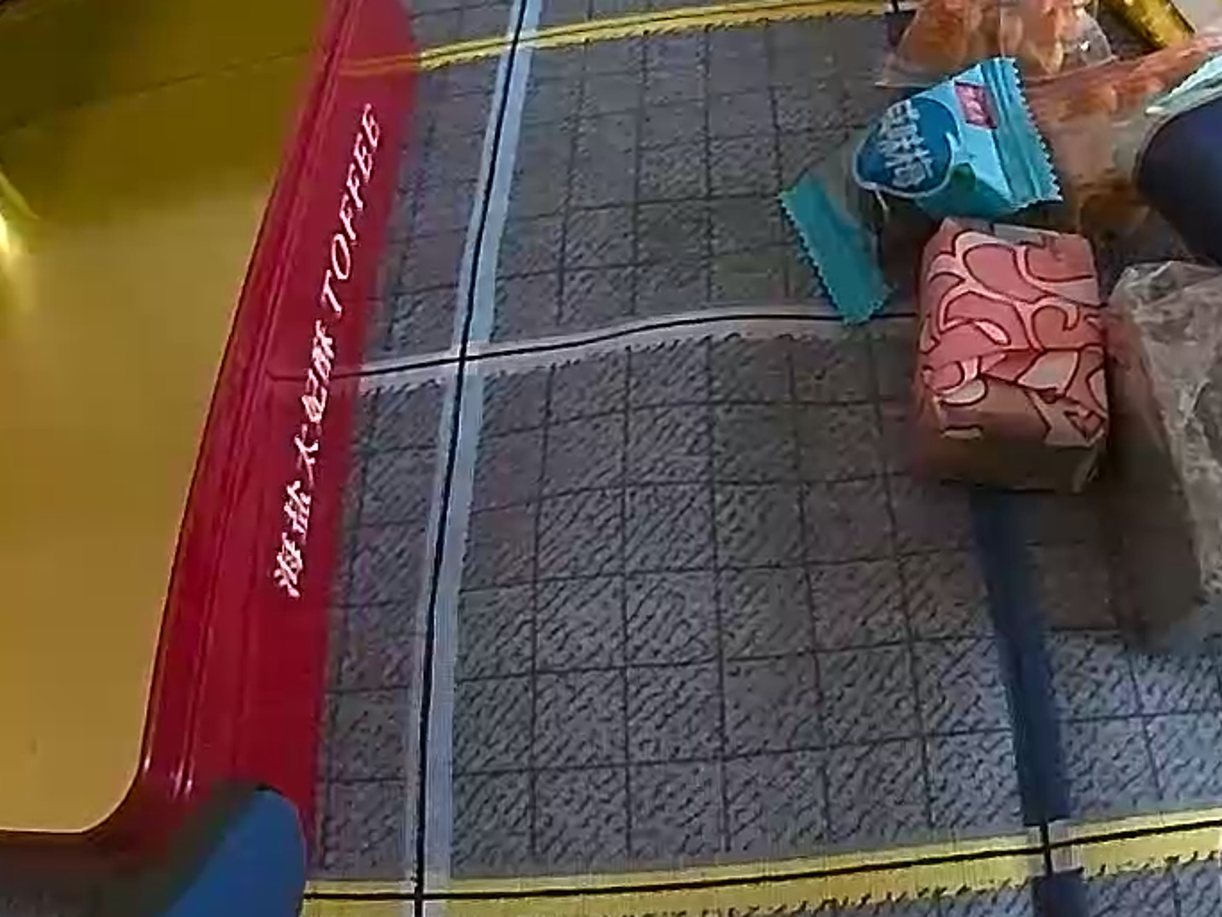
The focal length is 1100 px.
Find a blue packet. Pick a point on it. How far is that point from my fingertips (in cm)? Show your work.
Where the fingertips would meet: at (761, 754), depth ≈ 13.1 cm
Blue packet: at (951, 152), depth ≈ 20.1 cm
Ahead = object depth - fingertip depth = 20.1 - 13.1 = 7.0 cm
Right of the fingertips ≈ 3.6 cm
Down from the fingertips ≈ -9.4 cm
Distance = sqrt(ahead^2 + right^2 + down^2) = sqrt(7.0^2 + 3.6^2 + (-9.4)^2) = 12.3 cm
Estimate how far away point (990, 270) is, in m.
0.194
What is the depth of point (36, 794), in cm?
17.9
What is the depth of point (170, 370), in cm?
22.9
